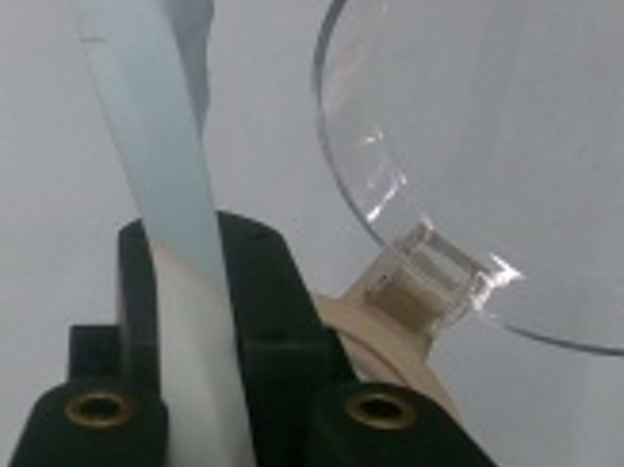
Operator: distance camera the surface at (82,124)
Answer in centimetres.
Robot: 28.0 centimetres, roughly.
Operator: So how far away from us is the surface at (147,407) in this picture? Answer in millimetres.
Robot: Estimated at 78 millimetres.
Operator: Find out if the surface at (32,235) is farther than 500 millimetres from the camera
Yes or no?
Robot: No.
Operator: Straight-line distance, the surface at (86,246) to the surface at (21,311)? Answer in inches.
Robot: approx 1.2 inches
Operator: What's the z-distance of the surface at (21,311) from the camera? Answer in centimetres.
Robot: About 24.8 centimetres.
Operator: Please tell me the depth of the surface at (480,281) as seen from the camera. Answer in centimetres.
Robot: Somewhere near 15.9 centimetres.
